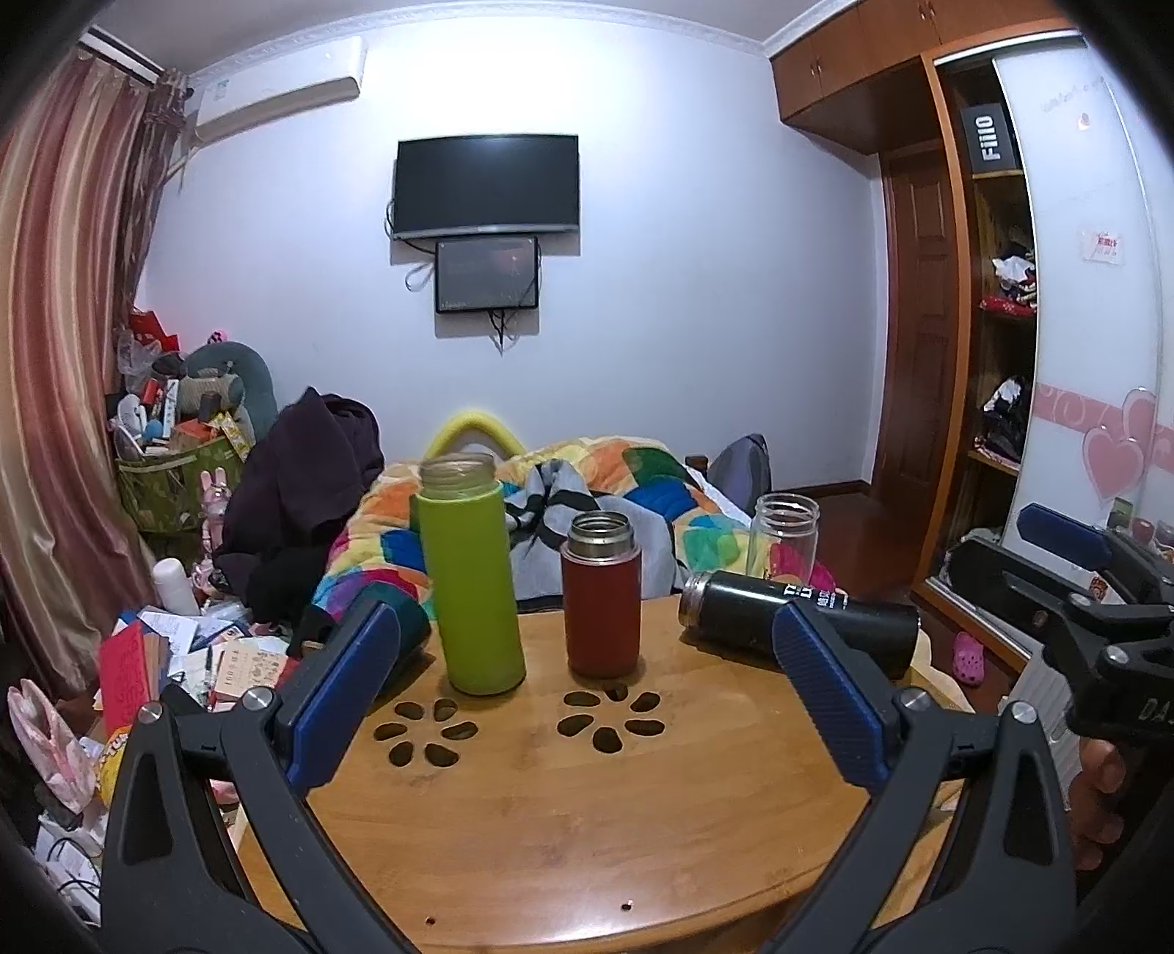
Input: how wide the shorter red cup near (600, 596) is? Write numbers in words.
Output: Six centimetres.
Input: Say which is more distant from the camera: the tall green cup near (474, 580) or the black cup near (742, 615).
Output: The black cup.
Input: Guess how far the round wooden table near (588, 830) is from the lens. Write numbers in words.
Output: Twenty centimetres.
